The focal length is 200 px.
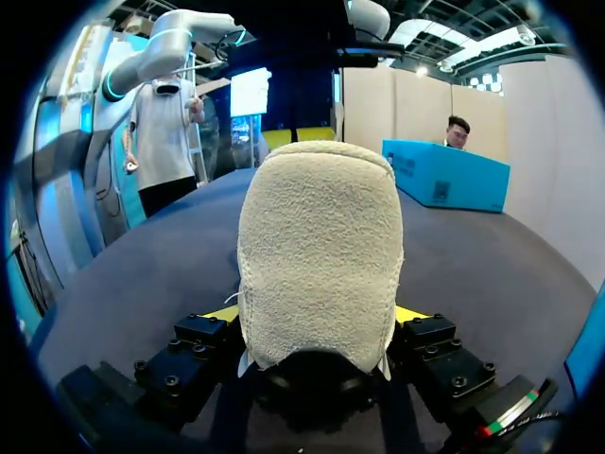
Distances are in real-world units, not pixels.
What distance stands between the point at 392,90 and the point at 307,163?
7.864 feet

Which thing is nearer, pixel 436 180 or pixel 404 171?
pixel 436 180

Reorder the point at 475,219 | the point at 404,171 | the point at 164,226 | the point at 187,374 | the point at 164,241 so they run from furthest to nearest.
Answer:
the point at 404,171
the point at 475,219
the point at 164,226
the point at 164,241
the point at 187,374

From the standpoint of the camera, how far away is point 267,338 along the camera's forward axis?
0.064 m

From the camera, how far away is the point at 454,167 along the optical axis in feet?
1.125

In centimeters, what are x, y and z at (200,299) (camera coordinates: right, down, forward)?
(-10.7, 6.2, 15.6)

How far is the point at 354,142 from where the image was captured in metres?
1.852

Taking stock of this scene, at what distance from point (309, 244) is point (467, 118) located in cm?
270.3

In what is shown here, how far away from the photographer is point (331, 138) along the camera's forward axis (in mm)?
121

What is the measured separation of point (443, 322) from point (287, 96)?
0.162m

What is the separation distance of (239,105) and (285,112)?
6.360 ft

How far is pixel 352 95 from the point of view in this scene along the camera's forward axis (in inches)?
63.59

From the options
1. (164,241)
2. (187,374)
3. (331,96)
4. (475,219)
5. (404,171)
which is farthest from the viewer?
(404,171)

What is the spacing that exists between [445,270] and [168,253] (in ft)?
1.170

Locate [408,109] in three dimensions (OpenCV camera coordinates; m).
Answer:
(1.055, -1.396, 1.760)

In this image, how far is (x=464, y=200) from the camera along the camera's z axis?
37.5 centimetres

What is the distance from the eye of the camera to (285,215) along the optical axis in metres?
0.066

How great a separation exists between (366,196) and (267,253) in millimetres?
39

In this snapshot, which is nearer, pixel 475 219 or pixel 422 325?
pixel 422 325

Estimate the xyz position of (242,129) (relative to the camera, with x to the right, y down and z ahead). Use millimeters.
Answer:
(-821, -1158, 1908)

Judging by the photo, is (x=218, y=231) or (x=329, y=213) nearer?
(x=329, y=213)

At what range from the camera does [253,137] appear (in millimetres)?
1969

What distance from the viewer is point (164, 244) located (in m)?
0.245
